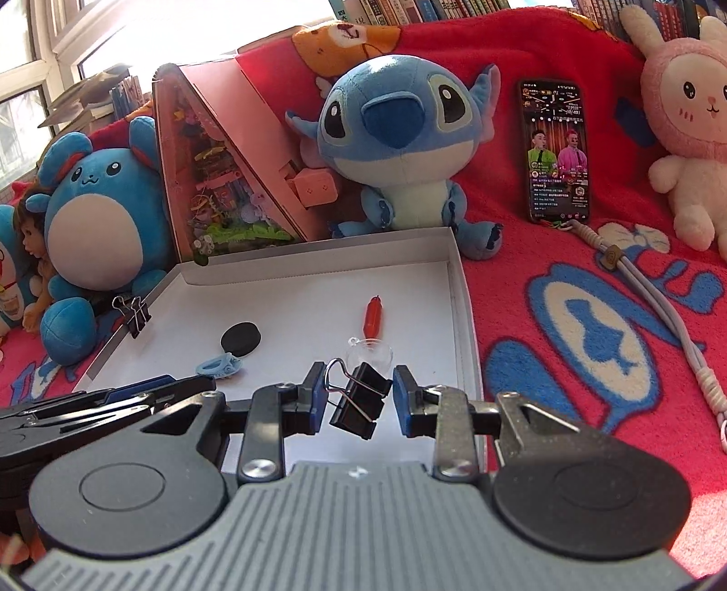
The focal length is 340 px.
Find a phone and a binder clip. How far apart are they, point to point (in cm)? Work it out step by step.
Phone: at (554, 126), depth ≈ 28.7 cm
Binder clip: at (359, 407), depth ≈ 13.7 cm
Offset across the image ≈ 30.5 cm
Depth offset = 28.7 − 13.7 = 15.0 cm
Distance = √(offset across the image² + depth offset²) = √(30.5² + 15.0²) = 34.0 cm
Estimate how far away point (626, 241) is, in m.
0.25
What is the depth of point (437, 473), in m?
0.06
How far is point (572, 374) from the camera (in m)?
0.17
